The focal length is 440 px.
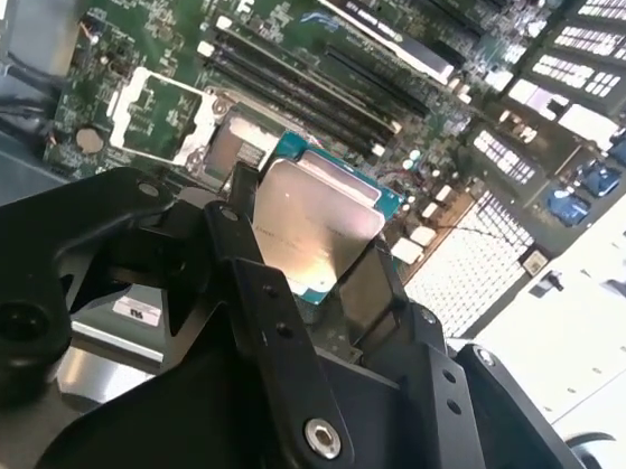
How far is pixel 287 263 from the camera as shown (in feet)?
0.49

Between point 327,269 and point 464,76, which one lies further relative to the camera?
point 464,76

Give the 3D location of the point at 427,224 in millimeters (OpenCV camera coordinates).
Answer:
(93, -8, 365)

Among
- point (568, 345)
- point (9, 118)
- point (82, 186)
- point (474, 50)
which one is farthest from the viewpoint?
point (568, 345)

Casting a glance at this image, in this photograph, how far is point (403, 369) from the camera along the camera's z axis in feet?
0.32

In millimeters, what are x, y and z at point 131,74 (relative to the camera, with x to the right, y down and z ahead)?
(-122, -107, 290)

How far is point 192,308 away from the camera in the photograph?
0.10 meters

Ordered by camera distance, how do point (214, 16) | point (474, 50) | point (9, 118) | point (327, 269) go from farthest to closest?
point (9, 118)
point (474, 50)
point (214, 16)
point (327, 269)

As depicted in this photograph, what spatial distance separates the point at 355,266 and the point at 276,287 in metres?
0.07

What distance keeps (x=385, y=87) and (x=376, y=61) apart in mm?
20

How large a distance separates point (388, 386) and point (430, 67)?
21.7 cm

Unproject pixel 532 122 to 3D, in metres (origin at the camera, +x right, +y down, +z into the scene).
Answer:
(0.142, -0.072, 0.292)

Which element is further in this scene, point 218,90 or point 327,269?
point 218,90

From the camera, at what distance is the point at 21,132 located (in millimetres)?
348

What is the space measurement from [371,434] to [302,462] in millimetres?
22

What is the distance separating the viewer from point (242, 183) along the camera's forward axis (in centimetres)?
13.4

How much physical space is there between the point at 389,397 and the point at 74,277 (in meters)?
0.07

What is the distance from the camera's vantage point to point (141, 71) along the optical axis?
11.16 inches

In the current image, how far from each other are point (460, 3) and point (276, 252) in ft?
0.83

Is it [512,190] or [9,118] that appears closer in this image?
[512,190]

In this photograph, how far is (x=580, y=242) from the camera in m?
0.23

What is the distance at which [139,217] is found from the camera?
9.5cm

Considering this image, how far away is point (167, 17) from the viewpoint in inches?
11.74
